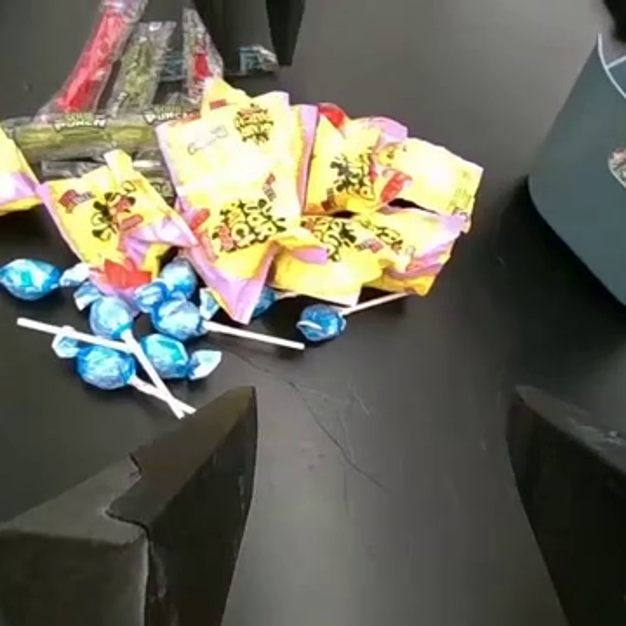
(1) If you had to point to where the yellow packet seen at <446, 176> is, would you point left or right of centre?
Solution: Right.
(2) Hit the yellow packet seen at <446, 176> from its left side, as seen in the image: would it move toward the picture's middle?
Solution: No.
